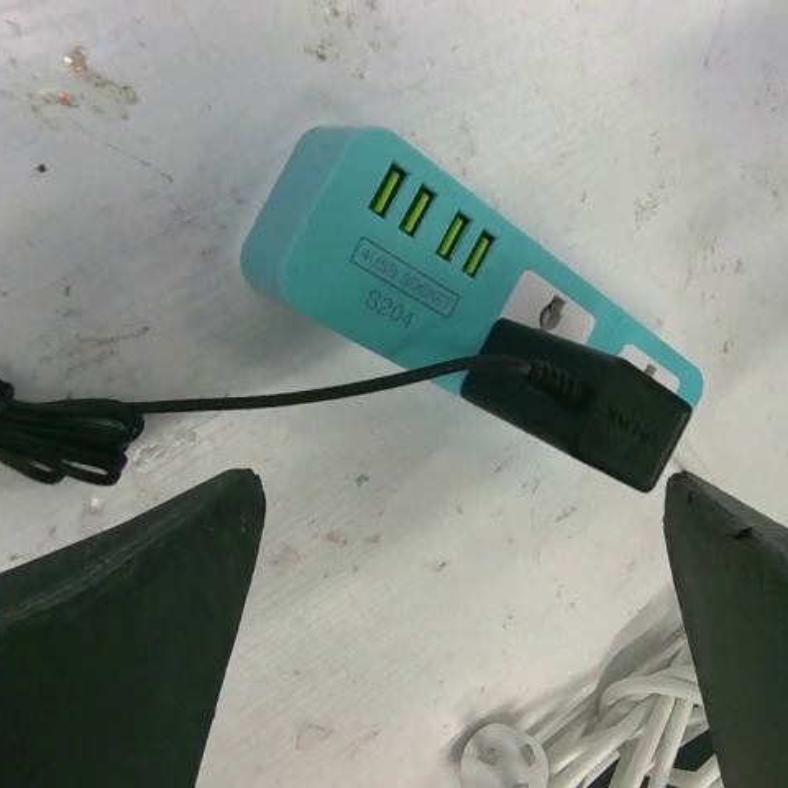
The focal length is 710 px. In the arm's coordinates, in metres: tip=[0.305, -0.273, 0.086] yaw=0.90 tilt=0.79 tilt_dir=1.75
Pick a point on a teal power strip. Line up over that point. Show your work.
Teal power strip: at (380, 247)
Going straight down, the gripper lands at: (329, 393)
Error right in the image ~ 0.005 m
Error up in the image ~ 0.044 m
Image right, in the arm's axes = (cos(yaw), sin(yaw)) = (cos(0.90), sin(0.90)) = (0.622, 0.783)
Image up, in the arm's axes = (-sin(yaw), cos(yaw)) = (-0.783, 0.622)
Move = error right * image right + error up * image up = 0.005 * (0.622, 0.783) + 0.044 * (-0.783, 0.622) = (-0.031, 0.031) m
Target = tip + move = (0.305, -0.273) + (-0.031, 0.031) = (0.274, -0.242) m
Distance to move = sqrt((-0.031)**2 + 0.031**2) = 0.044 m
Lined up before the move (within 0.02 m)? 0.044 >= 0.02, so no
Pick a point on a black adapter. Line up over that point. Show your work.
Black adapter: at (608, 414)
Going straight down, the gripper lands at: (329, 393)
Error right in the image ~ 0.040 m
Error up in the image ~ 0.007 m, ignoring height (the point only appears below the landing spot because of the viewpoint)
Image right, in the arm's axes = (cos(yaw), sin(yaw)) = (cos(0.90), sin(0.90)) = (0.622, 0.783)
Image up, in the arm's axes = (-sin(yaw), cos(yaw)) = (-0.783, 0.622)
Move = error right * image right + error up * image up = 0.040 * (0.622, 0.783) + 0.007 * (-0.783, 0.622) = (0.019, 0.036) m
Target = tip + move = (0.305, -0.273) + (0.019, 0.036) = (0.324, -0.237) m
Distance to move = sqrt(0.019**2 + 0.036**2) = 0.041 m
Lined up before the move (within 0.02 m)? 0.041 >= 0.02, so no
